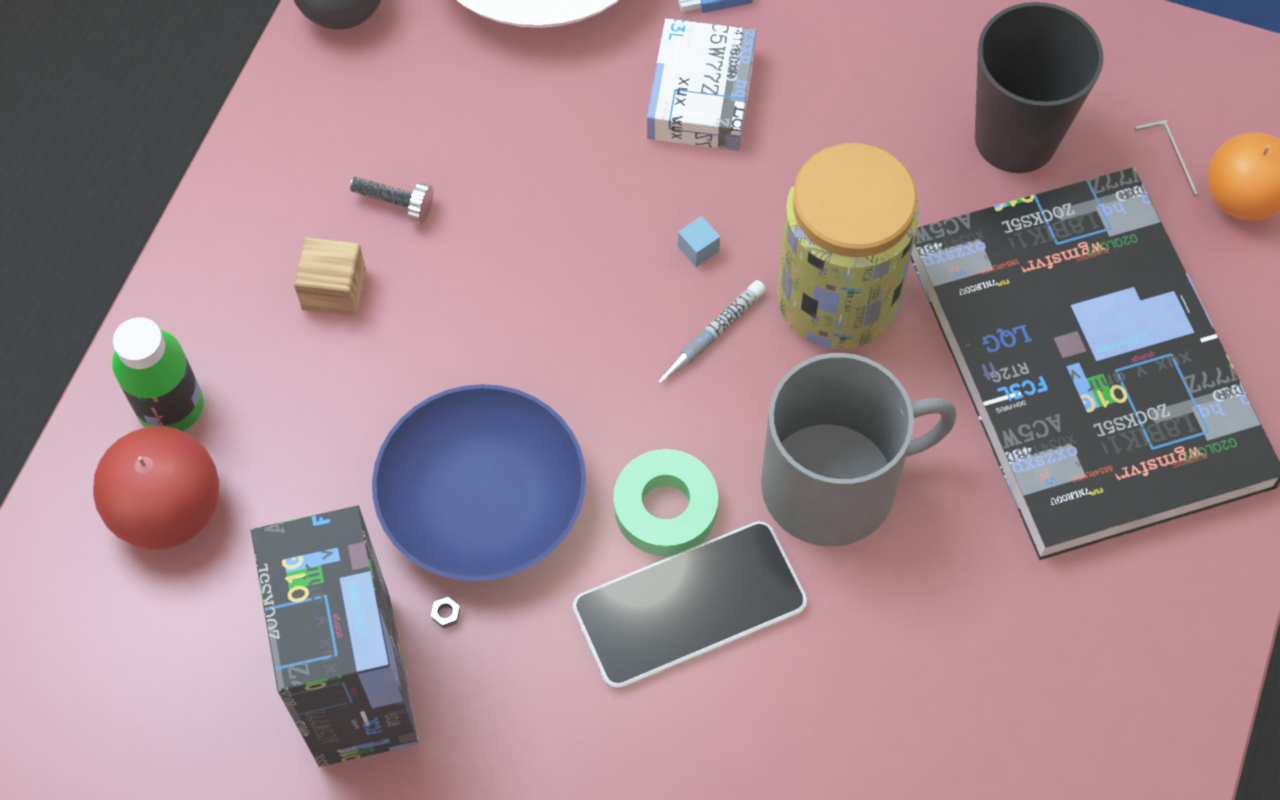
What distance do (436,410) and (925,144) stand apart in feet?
1.335

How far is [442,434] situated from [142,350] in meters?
0.203

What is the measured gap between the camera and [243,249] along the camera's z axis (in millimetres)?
1429

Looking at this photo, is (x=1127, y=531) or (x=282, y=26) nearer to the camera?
(x=1127, y=531)

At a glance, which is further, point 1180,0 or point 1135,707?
point 1180,0

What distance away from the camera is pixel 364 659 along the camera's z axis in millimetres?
1134

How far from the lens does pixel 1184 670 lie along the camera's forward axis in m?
1.291

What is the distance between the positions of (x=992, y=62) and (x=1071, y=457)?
0.952ft

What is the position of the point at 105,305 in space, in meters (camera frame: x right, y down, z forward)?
(-0.646, -0.114, 2.457)

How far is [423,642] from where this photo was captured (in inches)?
51.28

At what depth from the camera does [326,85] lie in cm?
148.9

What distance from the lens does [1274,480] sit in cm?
133.4

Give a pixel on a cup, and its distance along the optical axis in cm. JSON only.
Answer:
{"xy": [1033, 70], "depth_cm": 144.1}

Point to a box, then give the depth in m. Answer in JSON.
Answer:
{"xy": [701, 84], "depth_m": 1.452}

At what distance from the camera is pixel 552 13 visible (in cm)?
150.6

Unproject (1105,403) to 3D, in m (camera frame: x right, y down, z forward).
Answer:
(0.308, 0.002, 1.347)

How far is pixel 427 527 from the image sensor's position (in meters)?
1.330

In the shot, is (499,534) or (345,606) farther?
(499,534)

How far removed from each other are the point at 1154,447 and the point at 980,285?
0.161 meters
